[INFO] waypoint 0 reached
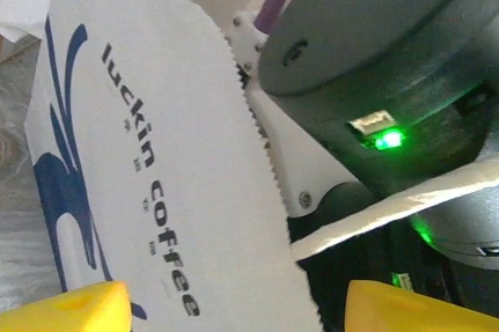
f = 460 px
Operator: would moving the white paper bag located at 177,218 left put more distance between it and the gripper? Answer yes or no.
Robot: Yes.
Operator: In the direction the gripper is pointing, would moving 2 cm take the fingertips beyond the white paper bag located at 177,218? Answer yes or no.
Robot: No.
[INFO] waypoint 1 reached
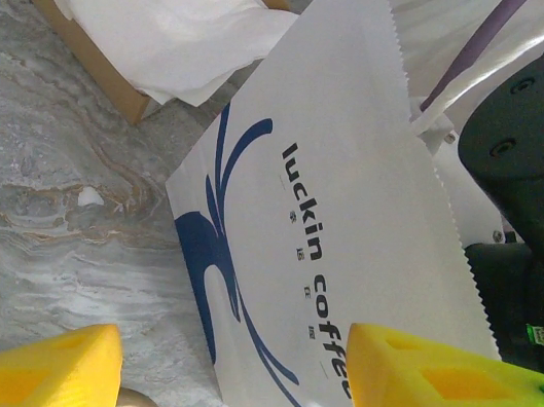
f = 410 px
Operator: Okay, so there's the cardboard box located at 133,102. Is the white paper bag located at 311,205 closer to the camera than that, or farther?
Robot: Closer.
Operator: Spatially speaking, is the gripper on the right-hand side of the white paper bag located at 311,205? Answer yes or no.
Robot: No.
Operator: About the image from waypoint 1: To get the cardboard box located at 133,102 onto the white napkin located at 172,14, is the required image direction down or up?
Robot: Up.
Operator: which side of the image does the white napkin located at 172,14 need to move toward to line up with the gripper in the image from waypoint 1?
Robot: Right.
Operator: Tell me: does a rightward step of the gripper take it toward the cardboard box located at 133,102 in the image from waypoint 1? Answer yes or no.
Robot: No.
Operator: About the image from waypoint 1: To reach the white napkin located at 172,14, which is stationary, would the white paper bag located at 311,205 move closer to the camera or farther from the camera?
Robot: Farther.
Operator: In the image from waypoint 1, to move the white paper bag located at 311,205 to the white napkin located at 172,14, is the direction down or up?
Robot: Up.
